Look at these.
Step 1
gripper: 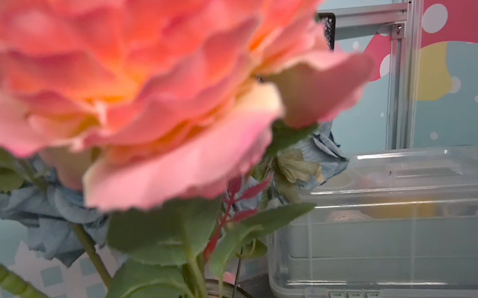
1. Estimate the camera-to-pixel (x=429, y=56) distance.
655 mm.
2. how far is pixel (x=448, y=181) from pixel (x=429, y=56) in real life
347 mm.
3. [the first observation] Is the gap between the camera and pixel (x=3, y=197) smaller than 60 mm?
Nope.
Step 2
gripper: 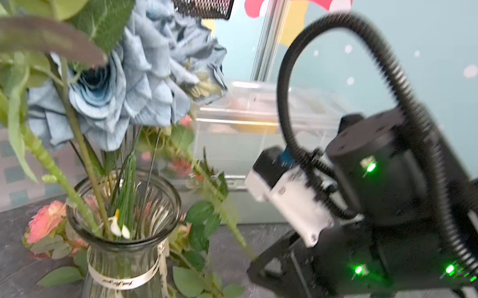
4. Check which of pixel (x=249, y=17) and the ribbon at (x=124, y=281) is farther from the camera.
Pixel (x=249, y=17).
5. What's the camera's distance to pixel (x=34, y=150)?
128 mm.
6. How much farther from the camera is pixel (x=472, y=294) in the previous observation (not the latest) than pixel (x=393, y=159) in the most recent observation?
153 mm.
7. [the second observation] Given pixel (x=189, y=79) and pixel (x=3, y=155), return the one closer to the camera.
Pixel (x=189, y=79).
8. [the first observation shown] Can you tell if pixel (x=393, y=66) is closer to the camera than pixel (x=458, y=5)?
Nope.
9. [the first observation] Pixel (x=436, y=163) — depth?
455 mm.
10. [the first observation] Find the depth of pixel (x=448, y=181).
402 mm.
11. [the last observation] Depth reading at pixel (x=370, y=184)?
213 mm.
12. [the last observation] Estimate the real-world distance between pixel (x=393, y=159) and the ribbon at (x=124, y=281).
226 mm.
